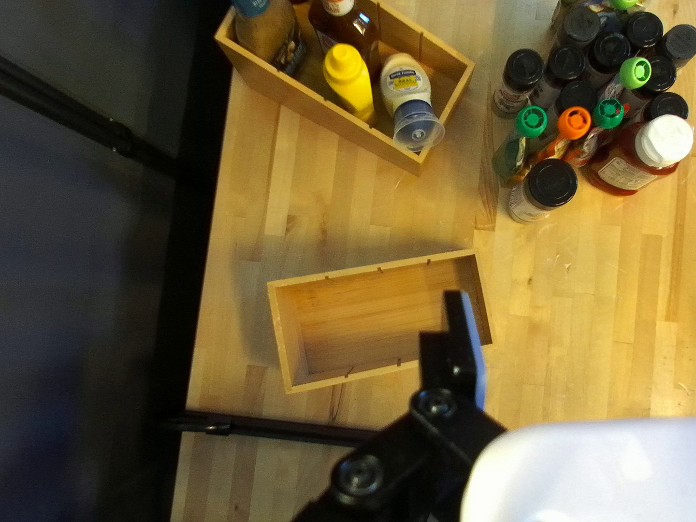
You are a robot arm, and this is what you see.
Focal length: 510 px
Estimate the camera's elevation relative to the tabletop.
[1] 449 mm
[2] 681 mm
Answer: [2]
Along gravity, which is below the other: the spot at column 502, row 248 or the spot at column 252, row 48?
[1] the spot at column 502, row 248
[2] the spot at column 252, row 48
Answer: [1]
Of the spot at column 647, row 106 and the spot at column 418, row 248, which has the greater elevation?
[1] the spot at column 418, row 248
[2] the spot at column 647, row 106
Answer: [2]
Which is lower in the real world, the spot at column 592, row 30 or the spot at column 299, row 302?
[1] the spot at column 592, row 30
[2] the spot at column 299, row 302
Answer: [2]
